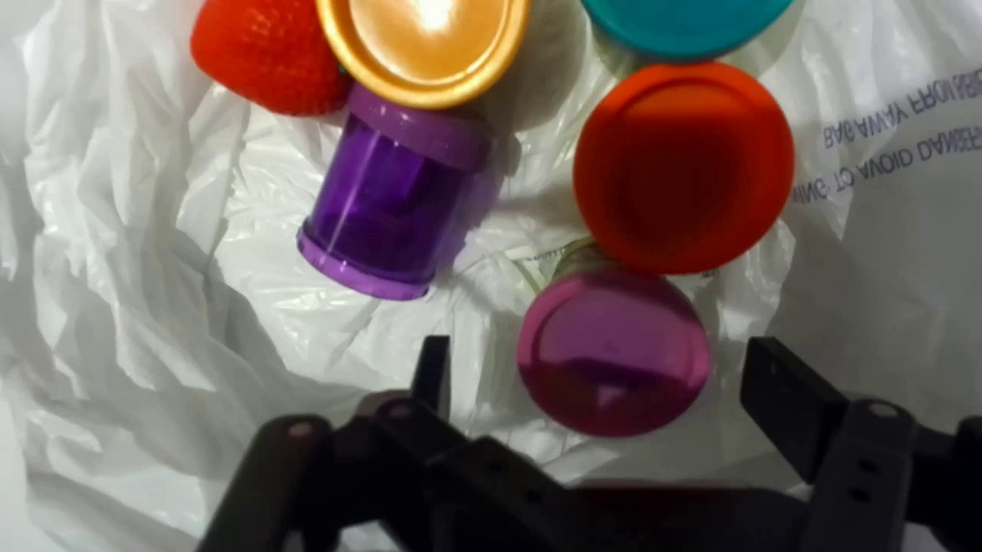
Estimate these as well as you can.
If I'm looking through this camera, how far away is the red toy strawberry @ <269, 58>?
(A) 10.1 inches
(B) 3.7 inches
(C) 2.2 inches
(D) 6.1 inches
(D) 6.1 inches
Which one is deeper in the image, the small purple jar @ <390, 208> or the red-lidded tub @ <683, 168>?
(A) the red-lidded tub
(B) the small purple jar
(B) the small purple jar
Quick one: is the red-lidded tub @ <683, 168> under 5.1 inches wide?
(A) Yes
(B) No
(A) Yes
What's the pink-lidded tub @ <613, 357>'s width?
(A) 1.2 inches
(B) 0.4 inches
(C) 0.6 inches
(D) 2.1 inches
(D) 2.1 inches
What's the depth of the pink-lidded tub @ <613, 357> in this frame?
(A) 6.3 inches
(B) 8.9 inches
(A) 6.3 inches
